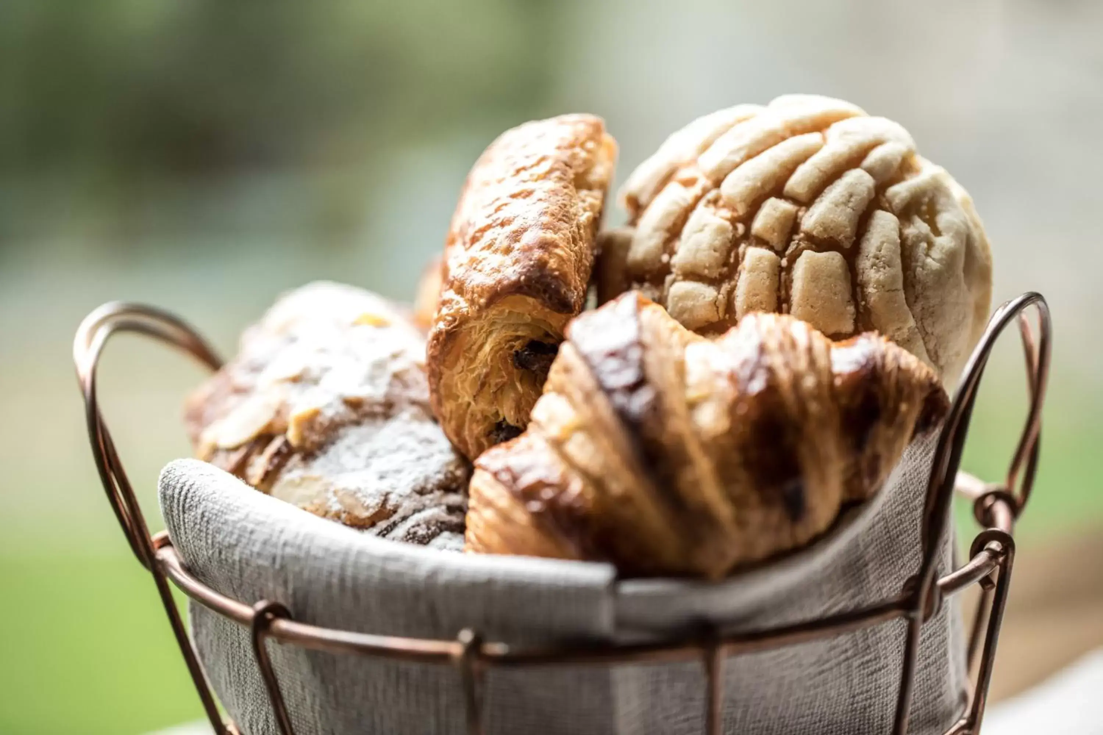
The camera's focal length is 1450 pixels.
Going straight from the chocolate croissant seen at column 697, row 442 to the concha seen at column 804, row 230 covers 0.098 metres.
The chocolate croissant seen at column 697, row 442 sits 0.344 metres from the camera.
Comparing the spot at column 658, row 605 and the spot at column 524, row 353, the more distant object is the spot at column 524, row 353.
The distance between the lens and the concha is 0.415 metres.
